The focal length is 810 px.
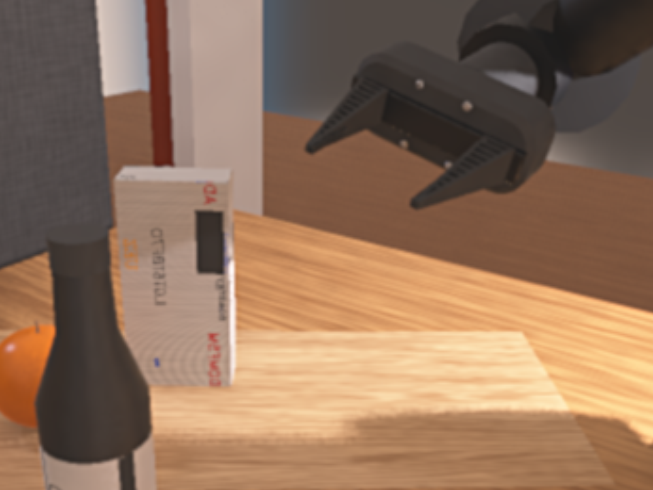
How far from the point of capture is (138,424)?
0.42m

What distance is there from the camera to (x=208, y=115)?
2760 mm

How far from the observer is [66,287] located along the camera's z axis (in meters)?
0.40

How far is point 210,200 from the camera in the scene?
2.118 ft

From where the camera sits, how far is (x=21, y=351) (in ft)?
2.00

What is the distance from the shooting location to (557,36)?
0.57 meters

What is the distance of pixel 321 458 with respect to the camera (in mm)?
613

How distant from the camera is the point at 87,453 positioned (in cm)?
41.1
